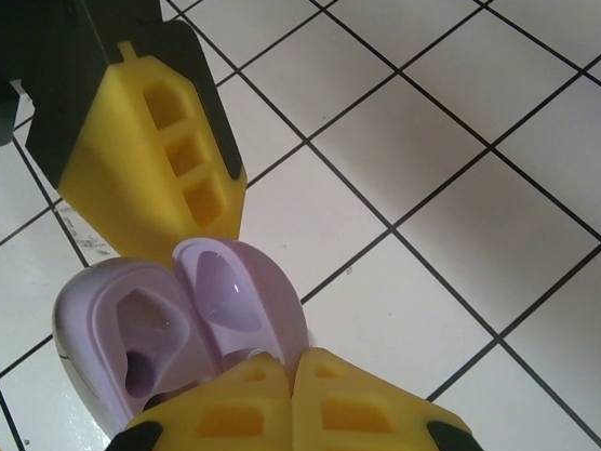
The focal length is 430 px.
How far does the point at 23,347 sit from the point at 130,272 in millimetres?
308

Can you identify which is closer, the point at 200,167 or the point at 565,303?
the point at 200,167

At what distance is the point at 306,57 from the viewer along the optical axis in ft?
1.238

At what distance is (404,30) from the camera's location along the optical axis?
0.375m

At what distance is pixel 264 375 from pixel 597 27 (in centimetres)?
41.6

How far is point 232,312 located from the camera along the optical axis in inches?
3.40

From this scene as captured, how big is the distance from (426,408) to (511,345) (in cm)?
24.6

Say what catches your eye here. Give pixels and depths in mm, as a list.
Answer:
- open lilac charging case [154, 334]: 84 mm

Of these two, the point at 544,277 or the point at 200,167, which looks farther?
the point at 544,277

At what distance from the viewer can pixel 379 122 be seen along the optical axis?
346 mm

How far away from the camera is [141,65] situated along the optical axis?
0.087m

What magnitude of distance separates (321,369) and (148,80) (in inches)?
2.70

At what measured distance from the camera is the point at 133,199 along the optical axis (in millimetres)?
96

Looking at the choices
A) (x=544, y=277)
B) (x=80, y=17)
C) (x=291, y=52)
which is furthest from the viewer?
(x=291, y=52)

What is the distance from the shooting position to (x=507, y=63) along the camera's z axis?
0.352 metres

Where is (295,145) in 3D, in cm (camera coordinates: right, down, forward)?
(-0.4, -6.5, 34.8)

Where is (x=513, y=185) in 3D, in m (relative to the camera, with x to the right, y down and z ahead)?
(0.155, -0.029, 0.315)

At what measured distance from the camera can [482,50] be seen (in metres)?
0.359
